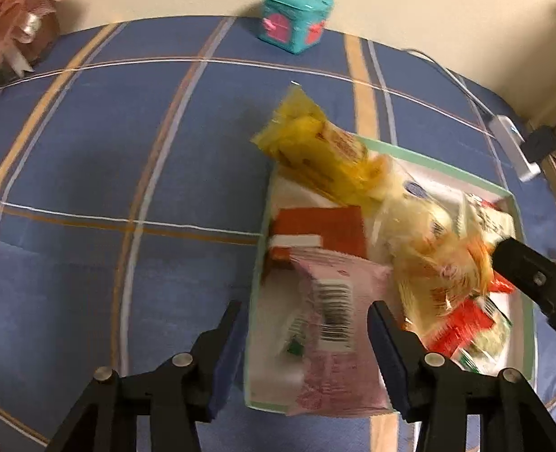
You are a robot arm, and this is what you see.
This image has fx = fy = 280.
the surface at (x=388, y=132) minus the surface at (x=176, y=150) depth:
5 centimetres
the green-rimmed box located at (x=527, y=336) depth beyond the pink snack packet located at (x=335, y=333):
6 centimetres
closest to lens, the surface at (x=393, y=417) or the surface at (x=465, y=384):
The surface at (x=465, y=384)
